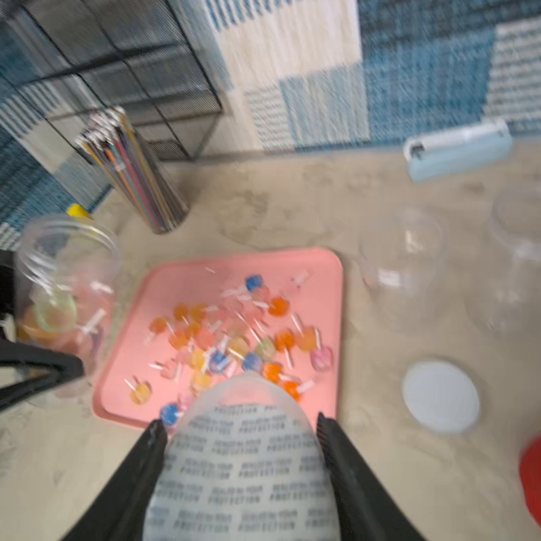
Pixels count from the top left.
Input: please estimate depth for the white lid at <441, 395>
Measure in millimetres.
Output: 246 mm
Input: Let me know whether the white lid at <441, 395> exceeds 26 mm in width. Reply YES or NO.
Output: YES
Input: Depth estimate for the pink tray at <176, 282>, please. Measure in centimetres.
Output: 46 cm
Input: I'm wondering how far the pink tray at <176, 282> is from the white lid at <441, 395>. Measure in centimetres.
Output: 35 cm
